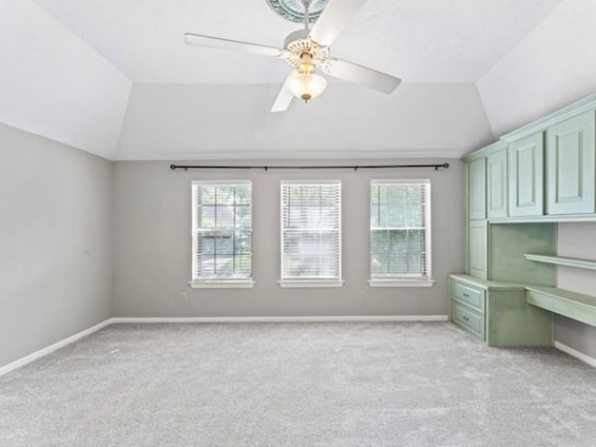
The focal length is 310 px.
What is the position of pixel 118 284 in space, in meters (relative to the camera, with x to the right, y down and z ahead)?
(-2.55, 0.87, 4.57)

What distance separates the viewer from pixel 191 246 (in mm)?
4543

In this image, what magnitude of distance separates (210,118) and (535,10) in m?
3.35

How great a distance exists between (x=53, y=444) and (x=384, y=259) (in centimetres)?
379

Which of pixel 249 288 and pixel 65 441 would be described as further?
pixel 249 288

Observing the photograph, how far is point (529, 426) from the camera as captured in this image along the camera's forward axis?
2033 mm

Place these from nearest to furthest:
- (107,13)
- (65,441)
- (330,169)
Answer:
(65,441) < (107,13) < (330,169)

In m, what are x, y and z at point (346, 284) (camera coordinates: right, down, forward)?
(0.70, 0.87, 4.43)

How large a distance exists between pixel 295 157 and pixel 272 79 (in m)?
1.22

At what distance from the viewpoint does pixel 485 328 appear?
338 cm

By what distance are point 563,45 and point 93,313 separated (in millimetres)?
5755

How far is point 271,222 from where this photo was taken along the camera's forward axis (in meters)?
4.49

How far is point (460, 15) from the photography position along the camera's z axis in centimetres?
235

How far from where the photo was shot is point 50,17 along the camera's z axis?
2502mm

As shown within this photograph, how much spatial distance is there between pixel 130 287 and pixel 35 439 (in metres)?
2.63

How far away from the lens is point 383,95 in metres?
3.59

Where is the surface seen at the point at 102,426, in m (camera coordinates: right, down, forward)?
(-1.32, 1.38, 2.18)

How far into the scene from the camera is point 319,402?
7.82ft

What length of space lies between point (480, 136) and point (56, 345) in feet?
18.6

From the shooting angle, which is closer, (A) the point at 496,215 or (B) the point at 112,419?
(B) the point at 112,419

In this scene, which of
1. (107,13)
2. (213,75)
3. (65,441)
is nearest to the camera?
(65,441)

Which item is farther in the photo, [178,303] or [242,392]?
[178,303]

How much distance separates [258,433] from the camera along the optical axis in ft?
6.74
